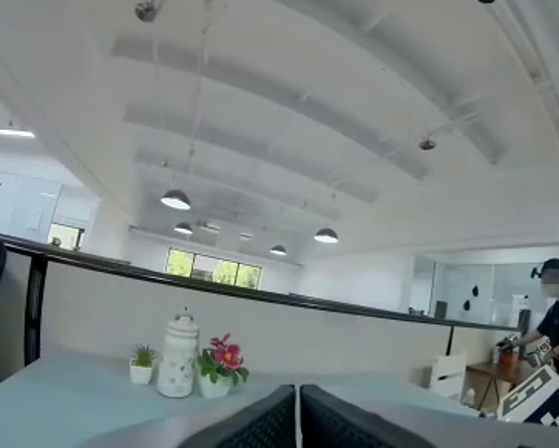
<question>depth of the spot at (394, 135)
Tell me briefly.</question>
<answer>Along the camera's viewing axis, the spot at (394, 135) is 354.2 cm out.</answer>
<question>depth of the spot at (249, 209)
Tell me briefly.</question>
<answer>Along the camera's viewing axis, the spot at (249, 209) is 645.9 cm out.</answer>
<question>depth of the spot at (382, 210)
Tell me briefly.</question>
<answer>Along the camera's viewing axis, the spot at (382, 210) is 532.3 cm out.</answer>
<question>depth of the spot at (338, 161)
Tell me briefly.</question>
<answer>Along the camera's viewing axis, the spot at (338, 161) is 449.2 cm out.</answer>
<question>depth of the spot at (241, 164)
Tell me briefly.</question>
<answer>Along the camera's viewing axis, the spot at (241, 164) is 492.4 cm out.</answer>
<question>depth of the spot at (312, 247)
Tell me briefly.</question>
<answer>Along the camera's viewing axis, the spot at (312, 247) is 696.8 cm out.</answer>
